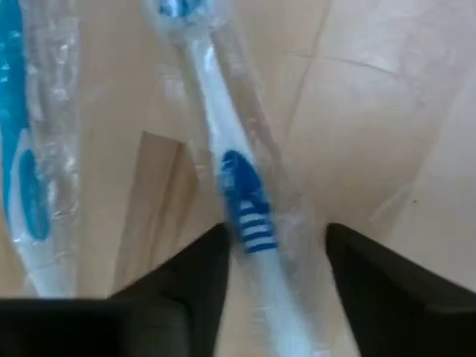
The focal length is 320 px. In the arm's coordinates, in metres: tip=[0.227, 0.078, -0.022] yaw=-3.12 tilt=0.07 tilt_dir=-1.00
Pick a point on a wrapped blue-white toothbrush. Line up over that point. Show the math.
Wrapped blue-white toothbrush: pixel (234, 188)
Going straight down, the gripper lands at: (283, 235)
Gap right in the image ≈ -0.016 m
Gap up in the image ≈ 0.018 m
Image right, in the arm's axes = (cos(yaw), sin(yaw)) = (cos(-3.12), sin(-3.12)) = (-1.000, -0.022)
Image up, in the arm's axes = (-sin(yaw), cos(yaw)) = (0.022, -1.000)
Move = gap right × image right + gap up × image up = -0.016 × (-1.000, -0.022) + 0.018 × (0.022, -1.000) = (0.016, -0.018) m
Goal = tip + move = (0.227, 0.078) + (0.016, -0.018) = (0.243, 0.060) m
Distance to move = √(0.016² + (-0.018)²) = 0.024 m
Already lined up (within 0.02 m)? 0.024 ≥ 0.02, so no
